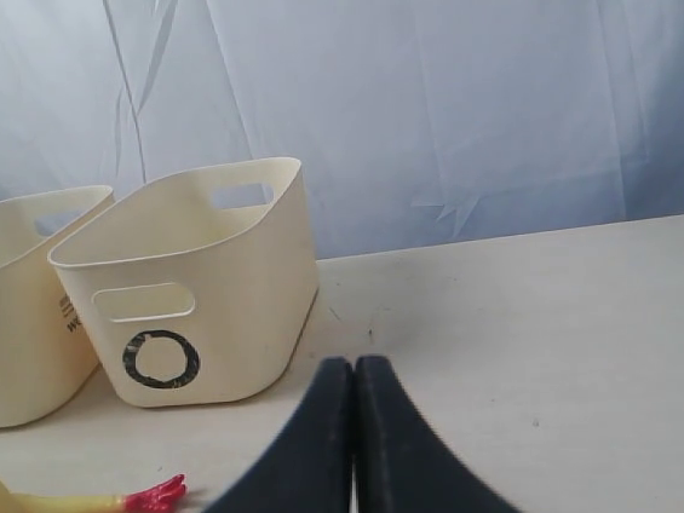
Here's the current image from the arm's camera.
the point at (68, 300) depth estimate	554 millimeters.
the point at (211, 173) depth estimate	658 millimeters.
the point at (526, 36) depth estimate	708 millimeters.
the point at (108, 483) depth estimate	447 millimeters.
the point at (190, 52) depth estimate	786 millimeters.
